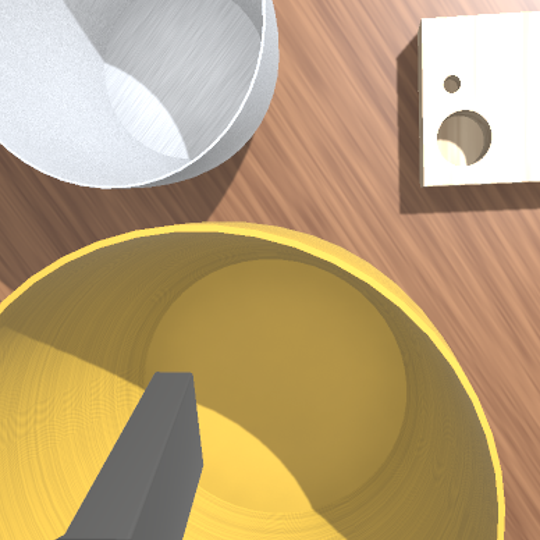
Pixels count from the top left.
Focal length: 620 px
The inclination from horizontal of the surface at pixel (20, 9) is 83 deg.
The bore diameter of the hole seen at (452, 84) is 0.4 in.
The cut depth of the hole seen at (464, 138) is 1.0 in.
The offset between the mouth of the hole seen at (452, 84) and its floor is 0.5 in.
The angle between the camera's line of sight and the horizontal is 78 deg.
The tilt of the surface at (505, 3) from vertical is 90 deg.
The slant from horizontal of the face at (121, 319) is 74 deg.
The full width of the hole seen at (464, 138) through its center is 1.1 in.
